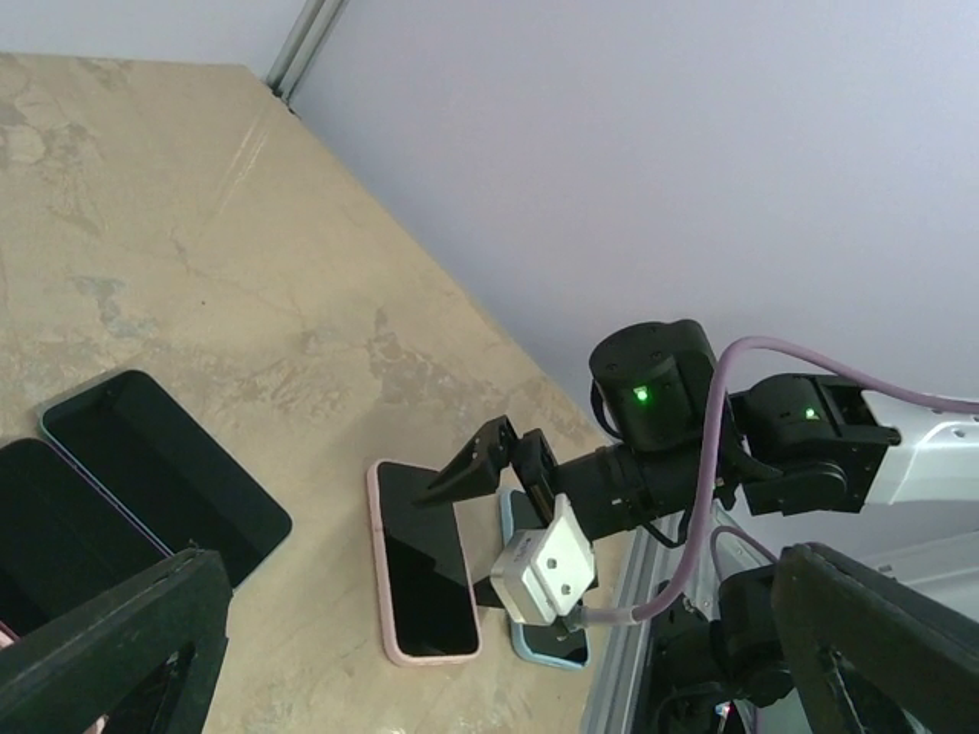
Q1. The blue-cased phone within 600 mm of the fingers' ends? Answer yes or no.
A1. Yes

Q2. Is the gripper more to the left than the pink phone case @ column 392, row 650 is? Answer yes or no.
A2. No

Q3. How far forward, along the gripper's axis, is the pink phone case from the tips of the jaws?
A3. 194 mm

